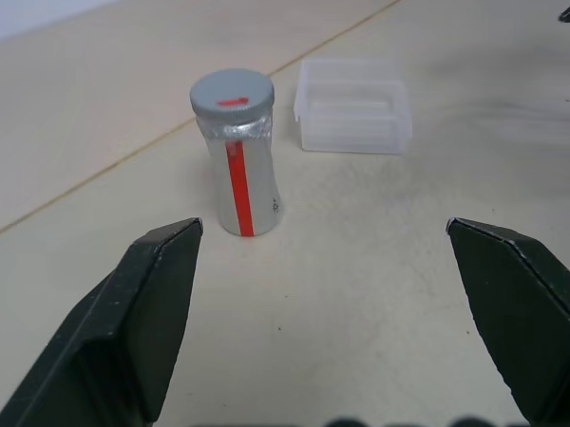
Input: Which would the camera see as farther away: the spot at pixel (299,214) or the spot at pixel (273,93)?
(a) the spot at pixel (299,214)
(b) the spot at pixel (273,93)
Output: a
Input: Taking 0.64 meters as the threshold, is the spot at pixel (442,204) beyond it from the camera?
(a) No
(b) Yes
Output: a
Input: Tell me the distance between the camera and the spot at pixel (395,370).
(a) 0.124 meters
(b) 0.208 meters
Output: b
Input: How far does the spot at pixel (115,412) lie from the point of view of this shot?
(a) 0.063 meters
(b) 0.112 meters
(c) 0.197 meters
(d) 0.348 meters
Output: a
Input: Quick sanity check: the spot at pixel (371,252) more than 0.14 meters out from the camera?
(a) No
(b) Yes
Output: b
